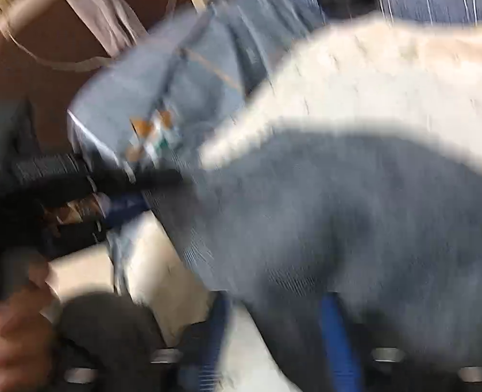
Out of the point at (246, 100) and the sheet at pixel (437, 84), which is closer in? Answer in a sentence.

The sheet at pixel (437, 84) is nearer the lens.

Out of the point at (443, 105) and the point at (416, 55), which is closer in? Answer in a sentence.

The point at (443, 105) is nearer the lens.

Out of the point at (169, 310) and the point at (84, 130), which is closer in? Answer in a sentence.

The point at (169, 310) is nearer the lens.

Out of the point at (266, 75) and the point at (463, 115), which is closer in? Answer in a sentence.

The point at (463, 115) is nearer the lens.

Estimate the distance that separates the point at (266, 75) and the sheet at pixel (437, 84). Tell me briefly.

Somewhere around 25.9 cm.

